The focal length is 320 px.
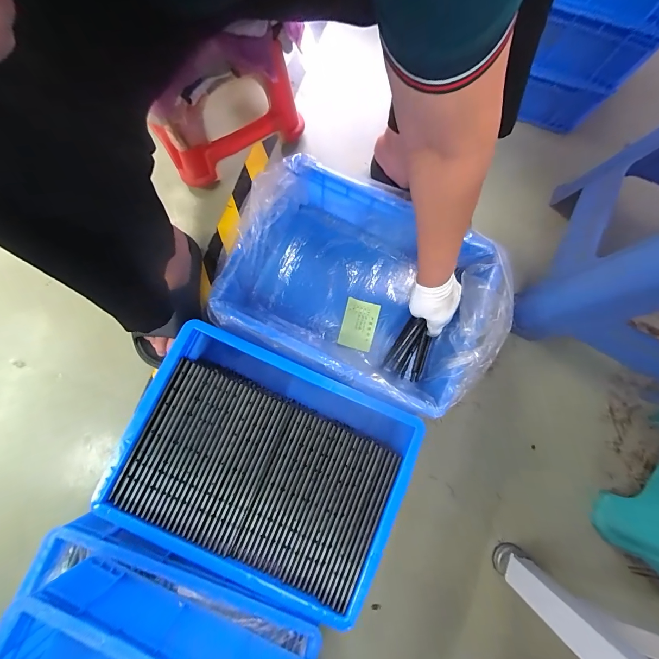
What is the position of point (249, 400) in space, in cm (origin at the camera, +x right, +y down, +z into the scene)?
(-12.1, 10.8, 48.2)

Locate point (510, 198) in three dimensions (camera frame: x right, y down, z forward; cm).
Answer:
(41.0, -29.7, 71.4)

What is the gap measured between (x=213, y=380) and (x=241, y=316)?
107 millimetres

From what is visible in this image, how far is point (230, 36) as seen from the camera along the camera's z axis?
0.428 m

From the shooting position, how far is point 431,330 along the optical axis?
1.773 ft

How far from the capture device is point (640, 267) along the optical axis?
43.7cm

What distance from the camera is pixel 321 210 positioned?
62.9 cm

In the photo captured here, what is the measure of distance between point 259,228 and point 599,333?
1.875 ft

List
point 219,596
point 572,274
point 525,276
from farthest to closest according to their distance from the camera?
point 525,276 > point 572,274 > point 219,596

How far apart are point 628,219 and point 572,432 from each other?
0.481m

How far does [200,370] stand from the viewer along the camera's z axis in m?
0.486

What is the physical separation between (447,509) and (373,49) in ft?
3.293

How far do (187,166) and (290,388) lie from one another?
0.462 meters

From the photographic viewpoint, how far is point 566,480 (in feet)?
1.878

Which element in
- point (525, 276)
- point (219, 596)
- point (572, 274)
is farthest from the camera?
point (525, 276)

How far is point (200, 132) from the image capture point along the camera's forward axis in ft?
1.776

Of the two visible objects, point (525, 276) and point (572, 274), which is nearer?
point (572, 274)

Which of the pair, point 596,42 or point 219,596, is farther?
point 596,42

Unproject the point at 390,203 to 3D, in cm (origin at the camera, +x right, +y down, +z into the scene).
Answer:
(10.5, -21.6, 54.4)

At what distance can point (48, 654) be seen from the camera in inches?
16.49

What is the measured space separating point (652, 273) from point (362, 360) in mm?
428

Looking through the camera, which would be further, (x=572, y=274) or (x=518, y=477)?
(x=518, y=477)

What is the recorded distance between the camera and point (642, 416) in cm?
58.9
